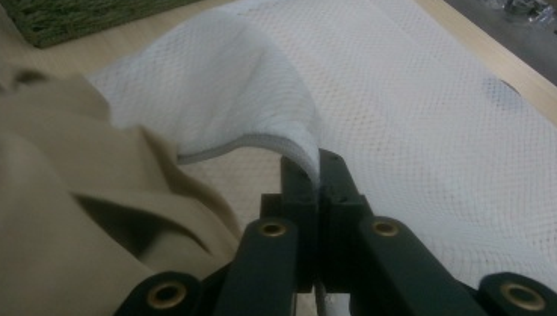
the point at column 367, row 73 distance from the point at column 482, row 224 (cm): 16.7
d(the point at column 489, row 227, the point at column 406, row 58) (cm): 18.5
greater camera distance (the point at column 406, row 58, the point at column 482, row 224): point at column 406, row 58
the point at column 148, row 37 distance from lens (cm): 28.9
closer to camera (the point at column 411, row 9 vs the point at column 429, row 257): point at column 429, row 257
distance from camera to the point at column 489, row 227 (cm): 26.2
